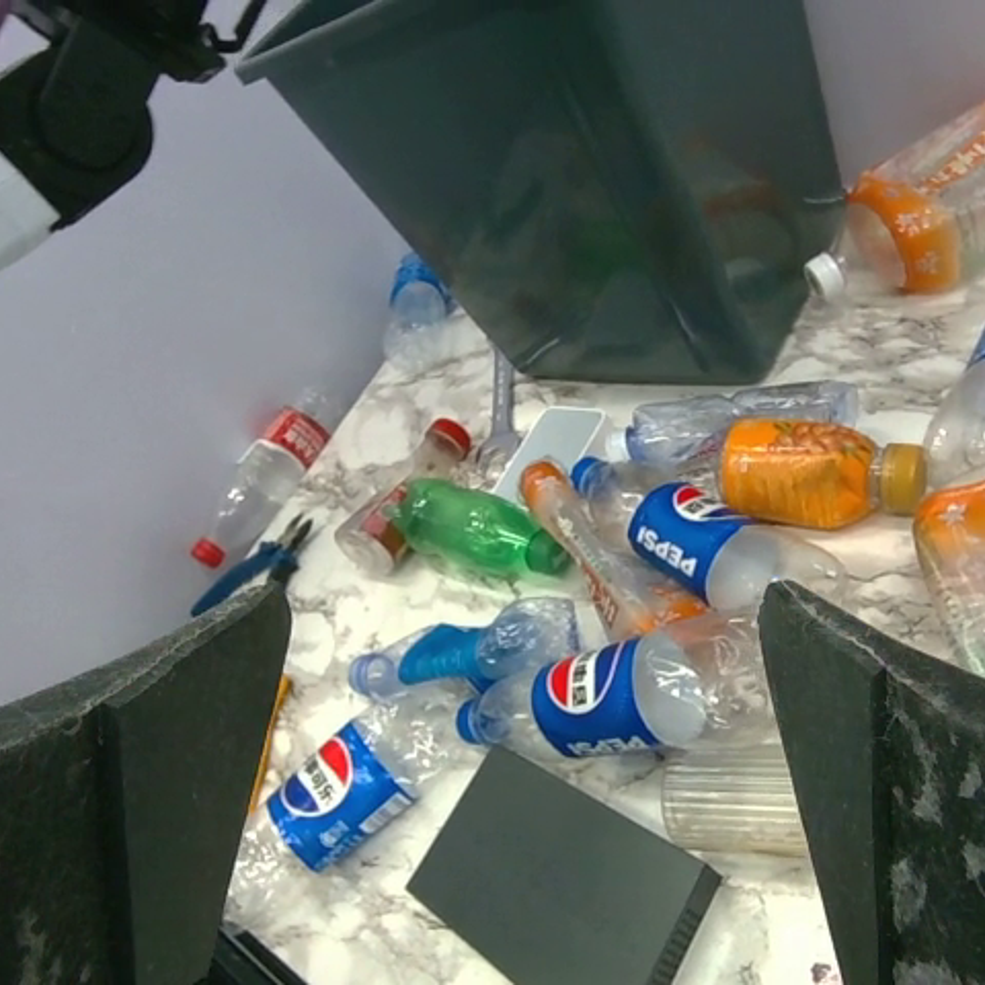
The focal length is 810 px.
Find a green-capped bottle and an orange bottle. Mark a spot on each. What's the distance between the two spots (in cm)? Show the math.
Green-capped bottle: at (470, 528), depth ≈ 60.0 cm
Orange bottle: at (803, 473), depth ≈ 47.5 cm
Gap in the image plane ≈ 21.2 cm
Depth gap = 60.0 - 47.5 = 12.5 cm
Distance = sqrt(gap in the image plane^2 + depth gap^2) = sqrt(21.2^2 + 12.5^2) = 24.6 cm
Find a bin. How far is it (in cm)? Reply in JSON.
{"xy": [612, 169], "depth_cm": 47.4}
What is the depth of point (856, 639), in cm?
11.0
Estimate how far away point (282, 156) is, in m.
0.861
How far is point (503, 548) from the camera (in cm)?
58.7
